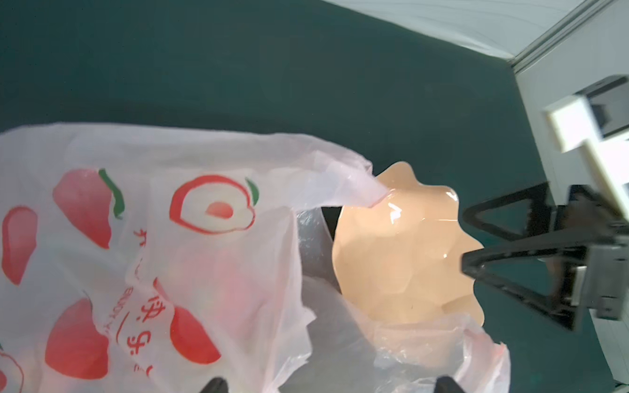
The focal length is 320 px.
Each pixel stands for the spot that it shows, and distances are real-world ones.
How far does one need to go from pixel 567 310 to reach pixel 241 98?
421 mm

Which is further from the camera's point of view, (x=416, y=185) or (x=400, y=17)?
(x=400, y=17)

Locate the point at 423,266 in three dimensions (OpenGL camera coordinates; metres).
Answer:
(0.165, -0.100, -0.463)

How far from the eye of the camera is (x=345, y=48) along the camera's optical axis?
57.1 centimetres

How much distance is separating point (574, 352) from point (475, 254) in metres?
0.543

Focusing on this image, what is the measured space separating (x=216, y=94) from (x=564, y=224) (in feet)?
1.357

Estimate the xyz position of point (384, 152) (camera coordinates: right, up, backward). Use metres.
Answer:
(0.117, 0.066, -0.529)

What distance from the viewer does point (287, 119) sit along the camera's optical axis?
47.4cm

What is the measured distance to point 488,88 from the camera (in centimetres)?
72.4

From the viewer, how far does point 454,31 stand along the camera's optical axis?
0.688 meters

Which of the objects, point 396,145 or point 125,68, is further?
point 396,145

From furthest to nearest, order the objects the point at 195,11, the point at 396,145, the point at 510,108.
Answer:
the point at 510,108 > the point at 396,145 > the point at 195,11

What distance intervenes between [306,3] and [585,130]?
490 millimetres

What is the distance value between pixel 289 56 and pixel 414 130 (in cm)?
24.6

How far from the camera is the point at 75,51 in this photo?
0.388 m

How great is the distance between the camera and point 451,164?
588mm

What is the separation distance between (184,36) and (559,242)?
0.477 m

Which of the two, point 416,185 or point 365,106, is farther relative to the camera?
point 365,106

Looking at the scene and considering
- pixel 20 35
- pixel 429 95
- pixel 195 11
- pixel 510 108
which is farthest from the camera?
pixel 510 108

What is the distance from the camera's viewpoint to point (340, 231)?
1.281ft

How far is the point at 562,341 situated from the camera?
0.555 meters

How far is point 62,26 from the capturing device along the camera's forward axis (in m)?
0.391

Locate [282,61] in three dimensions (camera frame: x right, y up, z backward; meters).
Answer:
(-0.048, 0.190, -0.505)
